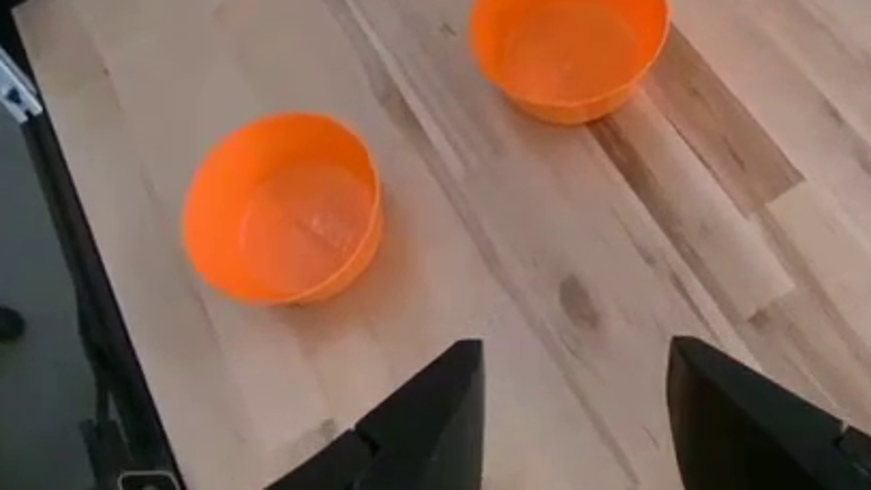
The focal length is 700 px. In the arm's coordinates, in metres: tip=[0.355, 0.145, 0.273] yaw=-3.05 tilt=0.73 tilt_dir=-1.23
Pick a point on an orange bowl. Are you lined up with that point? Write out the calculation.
Orange bowl: at (283, 200)
Spot straight below the gripper: (647, 456)
Offset right in the image ≈ -0.226 m
Offset up in the image ≈ 0.160 m
Image right, in the arm's axes = (cos(yaw), sin(yaw)) = (cos(-3.05), sin(-3.05)) = (-0.996, -0.091)
Image up, in the arm's axes = (-sin(yaw), cos(yaw)) = (0.091, -0.996)
Move = offset right × image right + offset up × image up = -0.226 × (-0.996, -0.091) + 0.160 × (0.091, -0.996) = (0.240, -0.139) m
Goal = tip + move = (0.355, 0.145) + (0.240, -0.139) = (0.595, 0.006) m
Length of the move = √(0.240² + (-0.139)²) = 0.277 m
Lined up (within 0.02 m)? 0.277 ≥ 0.02, so no
